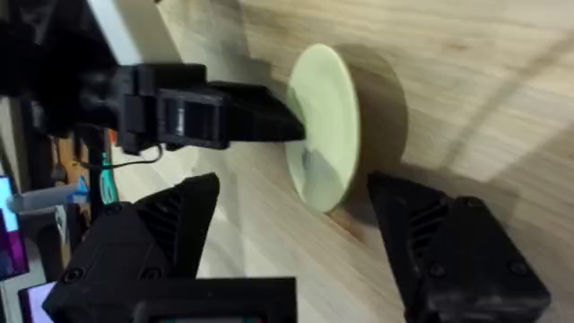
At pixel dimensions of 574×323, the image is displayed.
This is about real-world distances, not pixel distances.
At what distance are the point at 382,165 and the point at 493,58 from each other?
0.089 meters

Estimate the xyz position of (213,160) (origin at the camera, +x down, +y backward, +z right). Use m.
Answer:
(0.004, -0.387, -0.092)

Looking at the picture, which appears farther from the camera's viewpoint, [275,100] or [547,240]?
[275,100]

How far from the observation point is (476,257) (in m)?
0.144

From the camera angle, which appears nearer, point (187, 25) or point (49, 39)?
point (49, 39)

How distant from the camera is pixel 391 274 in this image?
9.05 inches

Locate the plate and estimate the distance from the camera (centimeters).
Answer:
(327, 126), 21.6 centimeters

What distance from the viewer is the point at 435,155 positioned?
0.196 metres

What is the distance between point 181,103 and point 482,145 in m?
0.187

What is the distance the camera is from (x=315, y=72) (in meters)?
0.224

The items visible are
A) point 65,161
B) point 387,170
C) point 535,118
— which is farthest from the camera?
point 65,161

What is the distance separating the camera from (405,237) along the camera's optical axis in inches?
6.50

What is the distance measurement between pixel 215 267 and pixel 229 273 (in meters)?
0.032

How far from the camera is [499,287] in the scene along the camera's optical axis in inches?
5.24

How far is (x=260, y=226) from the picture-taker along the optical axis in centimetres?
33.7

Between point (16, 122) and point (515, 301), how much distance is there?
228.6cm

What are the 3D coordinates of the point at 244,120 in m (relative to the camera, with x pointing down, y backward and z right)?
(-0.025, -0.230, -0.033)

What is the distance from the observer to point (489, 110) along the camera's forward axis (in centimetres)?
17.2
